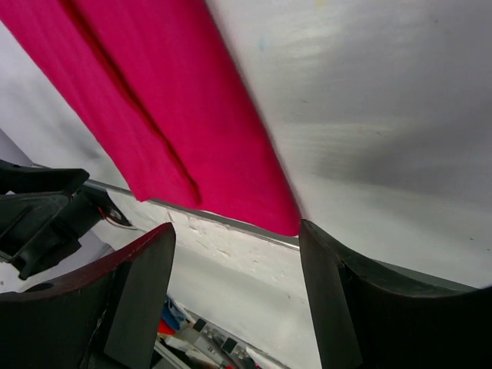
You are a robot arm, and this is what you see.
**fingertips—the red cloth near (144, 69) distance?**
The fingertips are 12.0 cm from the red cloth near (144, 69).

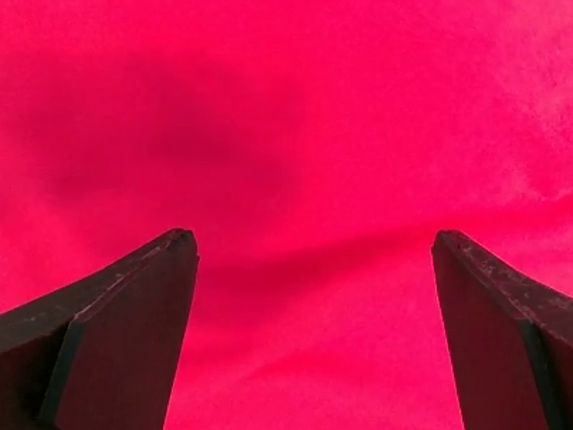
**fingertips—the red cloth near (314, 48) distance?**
The fingertips are 6.1 cm from the red cloth near (314, 48).

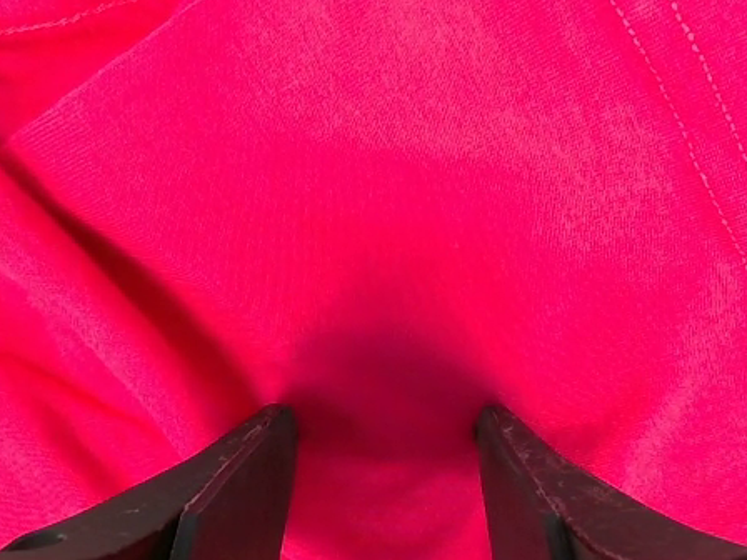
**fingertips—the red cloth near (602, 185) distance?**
The fingertips are 6.8 cm from the red cloth near (602, 185).

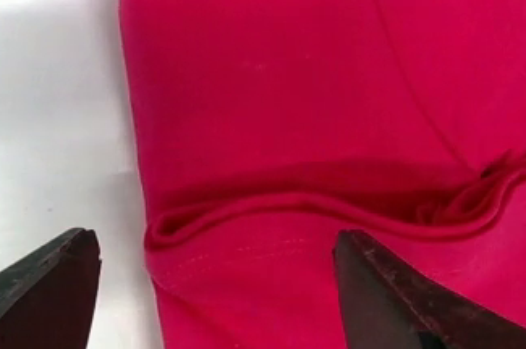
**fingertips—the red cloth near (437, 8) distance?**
The fingertips are 10.3 cm from the red cloth near (437, 8).

